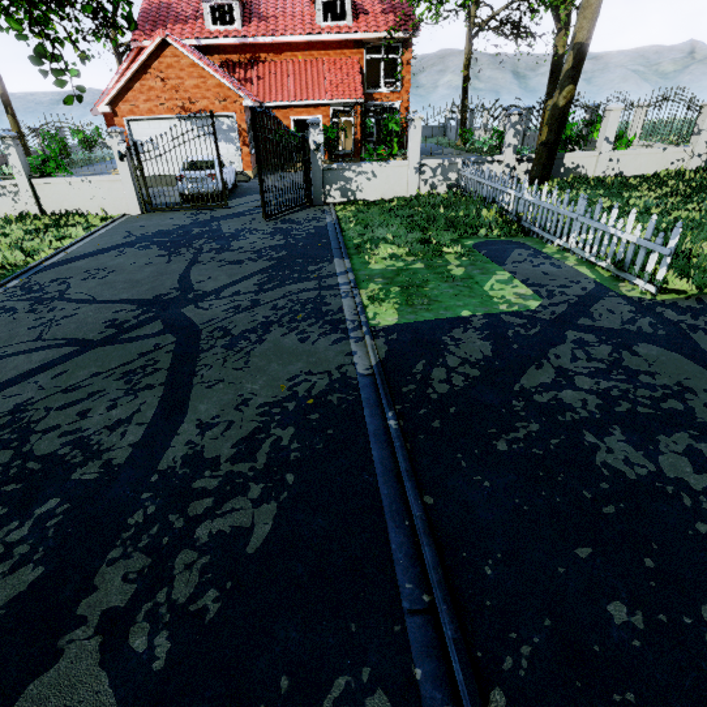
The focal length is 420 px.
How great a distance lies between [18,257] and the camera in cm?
942

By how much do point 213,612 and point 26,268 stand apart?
9.65m

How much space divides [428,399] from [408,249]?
5.63 metres

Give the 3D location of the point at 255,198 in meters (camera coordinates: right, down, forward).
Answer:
(-3.77, -5.87, 15.75)

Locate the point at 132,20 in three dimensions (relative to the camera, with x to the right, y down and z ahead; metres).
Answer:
(-2.09, -3.14, 3.85)

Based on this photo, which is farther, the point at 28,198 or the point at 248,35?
the point at 248,35

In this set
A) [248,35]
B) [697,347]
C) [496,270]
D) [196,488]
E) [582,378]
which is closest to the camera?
[196,488]

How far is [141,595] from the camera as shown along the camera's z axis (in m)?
2.77

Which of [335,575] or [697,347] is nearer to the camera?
[335,575]

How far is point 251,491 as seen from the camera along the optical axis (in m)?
3.55

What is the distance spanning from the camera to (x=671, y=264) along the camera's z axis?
288 inches

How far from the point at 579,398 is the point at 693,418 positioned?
0.96m

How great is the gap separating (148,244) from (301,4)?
22.2 m

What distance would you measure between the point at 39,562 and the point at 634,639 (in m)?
3.98

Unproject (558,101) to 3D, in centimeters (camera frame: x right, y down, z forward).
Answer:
(611, -753, 1278)

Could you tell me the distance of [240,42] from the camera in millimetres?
22369

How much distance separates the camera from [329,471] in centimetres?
375

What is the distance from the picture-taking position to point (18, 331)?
629cm

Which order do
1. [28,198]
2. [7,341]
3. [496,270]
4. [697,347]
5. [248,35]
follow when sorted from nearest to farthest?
[697,347] → [7,341] → [496,270] → [28,198] → [248,35]

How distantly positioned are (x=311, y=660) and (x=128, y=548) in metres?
1.61

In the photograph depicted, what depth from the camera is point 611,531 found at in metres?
3.12

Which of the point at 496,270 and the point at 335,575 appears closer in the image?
the point at 335,575

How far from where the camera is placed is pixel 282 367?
5284mm
